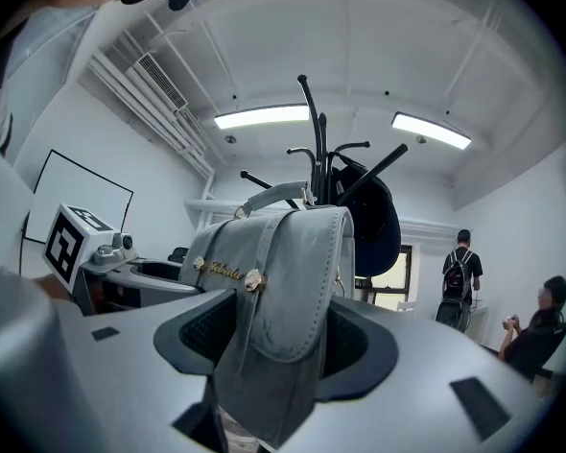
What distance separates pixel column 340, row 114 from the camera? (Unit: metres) Depth: 1.60 m.
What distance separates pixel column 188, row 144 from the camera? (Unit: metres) Depth: 1.92 m.
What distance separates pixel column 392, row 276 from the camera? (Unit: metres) Depth: 2.28 m.
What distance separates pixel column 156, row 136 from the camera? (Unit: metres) Depth: 1.70 m.
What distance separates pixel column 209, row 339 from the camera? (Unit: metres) Depth: 0.06 m.
